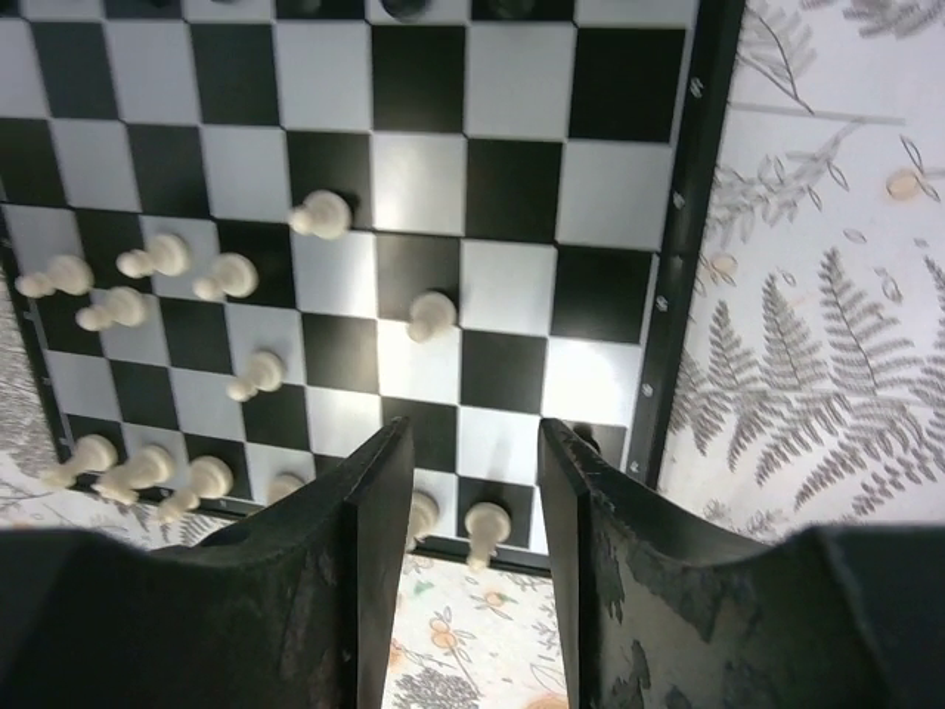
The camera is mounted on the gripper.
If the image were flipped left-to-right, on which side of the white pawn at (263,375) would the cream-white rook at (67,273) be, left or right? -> right
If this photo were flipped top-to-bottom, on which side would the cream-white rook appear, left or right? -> left
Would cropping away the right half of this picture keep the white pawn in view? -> yes
